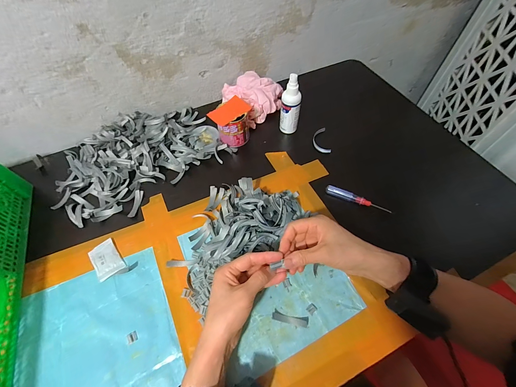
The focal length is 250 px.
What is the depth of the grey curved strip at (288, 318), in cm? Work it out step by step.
Edge pixels: (271, 314), (308, 323)
Actual size across the view ≈ 5.4 cm
Size in the image = √((308 − 271)² + (323 − 314)²) = 38 px
Depth = focal length × actual size / size in the image = 250 × 5.4 / 38 = 35.5 cm
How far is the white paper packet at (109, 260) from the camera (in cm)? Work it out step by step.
Edge pixels: (97, 245), (113, 274)
Actual size across the view ≈ 5.4 cm
Size in the image = √((113 − 97)² + (274 − 245)²) = 33 px
Depth = focal length × actual size / size in the image = 250 × 5.4 / 33 = 40.9 cm
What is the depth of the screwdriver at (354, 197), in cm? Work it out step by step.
Edge pixels: (325, 188), (392, 212)
Actual size across the view ≈ 13.1 cm
Size in the image = √((392 − 325)² + (212 − 188)²) = 71 px
Depth = focal length × actual size / size in the image = 250 × 13.1 / 71 = 46.1 cm
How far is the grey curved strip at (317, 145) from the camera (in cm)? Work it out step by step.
Edge pixels: (320, 128), (327, 154)
Actual size across the view ≈ 5.8 cm
Size in the image = √((327 − 320)² + (154 − 128)²) = 27 px
Depth = focal length × actual size / size in the image = 250 × 5.8 / 27 = 53.7 cm
